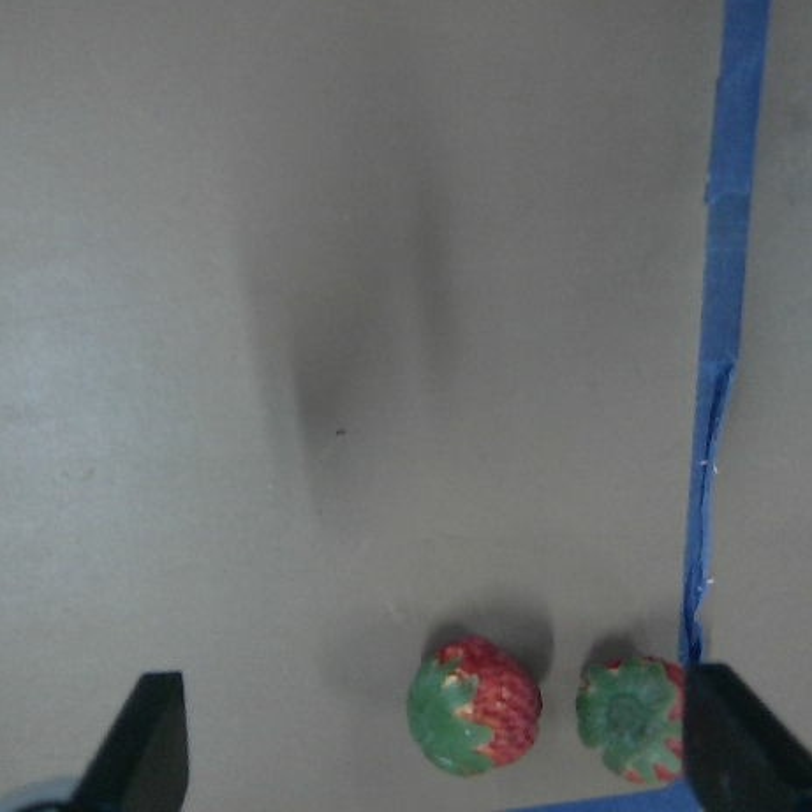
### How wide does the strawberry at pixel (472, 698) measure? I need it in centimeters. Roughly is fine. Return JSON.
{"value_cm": 3}

